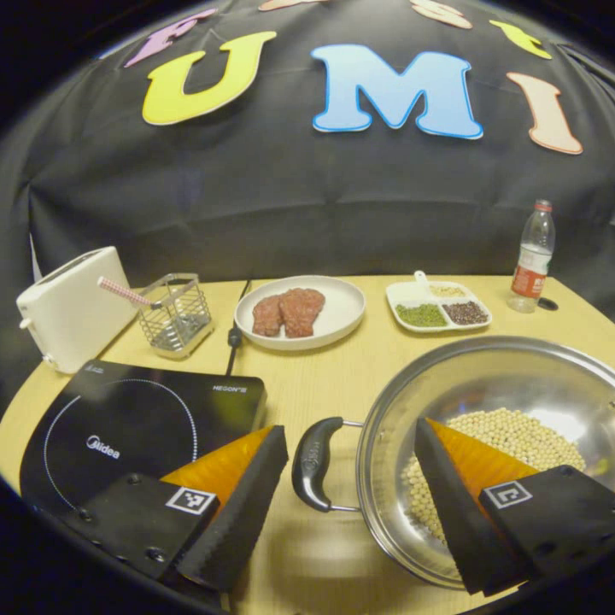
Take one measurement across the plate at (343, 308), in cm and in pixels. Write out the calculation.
True size ≈ 21.7 cm
Edge pixels: (235, 318), (365, 307)
Apparent size = sqrt((365 - 235)^2 + (318 - 307)^2) = 130 px
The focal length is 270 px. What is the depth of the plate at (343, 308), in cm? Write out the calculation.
Depth = focal length * true size / apparent size = 270 * 21.7 / 130 = 45.1 cm
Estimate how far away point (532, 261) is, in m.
0.37
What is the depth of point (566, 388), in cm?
20.4
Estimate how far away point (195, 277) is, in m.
0.38
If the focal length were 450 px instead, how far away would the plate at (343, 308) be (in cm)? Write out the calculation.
Depth = focal length * true size / apparent size = 450 * 21.7 / 130 = 75.1 cm
